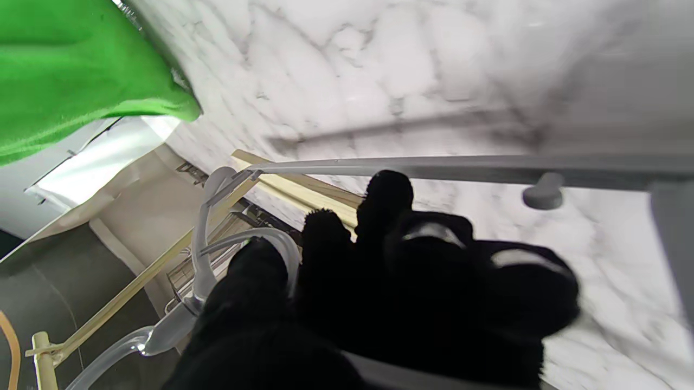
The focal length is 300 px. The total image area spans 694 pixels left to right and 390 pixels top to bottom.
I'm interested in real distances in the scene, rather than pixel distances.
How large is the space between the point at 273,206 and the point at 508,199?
530 mm

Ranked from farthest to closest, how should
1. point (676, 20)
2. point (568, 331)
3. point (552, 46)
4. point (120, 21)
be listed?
point (120, 21), point (568, 331), point (552, 46), point (676, 20)

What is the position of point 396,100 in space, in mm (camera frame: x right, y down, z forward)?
(31, -59, 163)

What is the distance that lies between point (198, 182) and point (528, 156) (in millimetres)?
948

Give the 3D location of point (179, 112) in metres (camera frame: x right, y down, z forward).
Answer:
(-0.213, -0.124, 0.388)

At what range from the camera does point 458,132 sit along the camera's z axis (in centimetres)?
15.2

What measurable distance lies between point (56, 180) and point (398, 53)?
4411mm

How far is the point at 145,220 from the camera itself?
33.06 inches

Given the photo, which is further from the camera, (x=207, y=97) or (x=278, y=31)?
(x=207, y=97)

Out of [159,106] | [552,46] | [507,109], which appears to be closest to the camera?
[552,46]

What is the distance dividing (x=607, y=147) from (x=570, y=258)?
87mm

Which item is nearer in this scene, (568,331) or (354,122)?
(354,122)

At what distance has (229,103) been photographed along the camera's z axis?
33.1 cm

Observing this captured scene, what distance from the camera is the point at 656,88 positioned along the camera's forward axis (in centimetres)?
8.8

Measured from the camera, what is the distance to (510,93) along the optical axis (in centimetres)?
11.9

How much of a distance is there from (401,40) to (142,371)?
2.391 ft

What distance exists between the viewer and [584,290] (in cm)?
18.5

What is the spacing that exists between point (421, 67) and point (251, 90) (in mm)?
183

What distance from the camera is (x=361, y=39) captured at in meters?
0.15

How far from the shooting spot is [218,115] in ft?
1.28

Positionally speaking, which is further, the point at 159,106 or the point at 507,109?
the point at 159,106

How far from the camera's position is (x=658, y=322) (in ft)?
0.54

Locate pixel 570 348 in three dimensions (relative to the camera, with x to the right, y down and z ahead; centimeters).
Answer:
(20.2, 12.5, 25.8)
